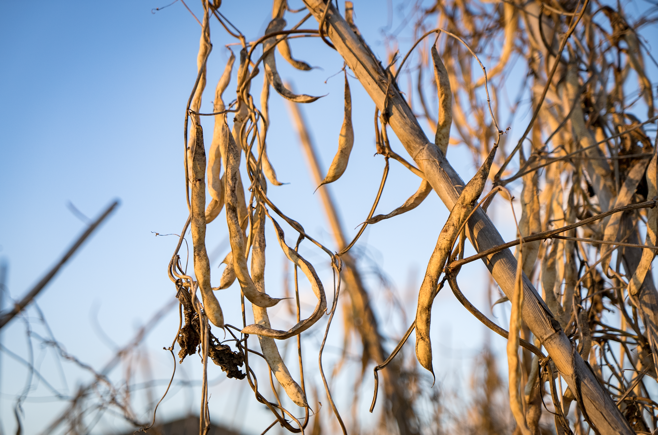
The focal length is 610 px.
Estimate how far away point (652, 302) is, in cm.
45.2
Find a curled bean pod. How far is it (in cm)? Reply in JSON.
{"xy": [441, 258], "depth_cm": 35.4}
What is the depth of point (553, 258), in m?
0.502
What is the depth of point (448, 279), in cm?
35.8
